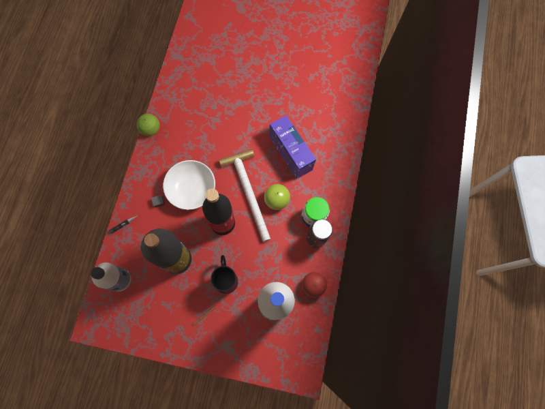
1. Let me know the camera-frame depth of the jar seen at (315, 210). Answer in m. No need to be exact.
approx. 1.2 meters
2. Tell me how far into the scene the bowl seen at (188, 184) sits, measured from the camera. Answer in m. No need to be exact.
approx. 1.3 meters
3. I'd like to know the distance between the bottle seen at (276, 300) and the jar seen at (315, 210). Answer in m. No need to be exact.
approx. 0.4 meters
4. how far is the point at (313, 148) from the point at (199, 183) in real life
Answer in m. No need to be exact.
approx. 0.4 meters
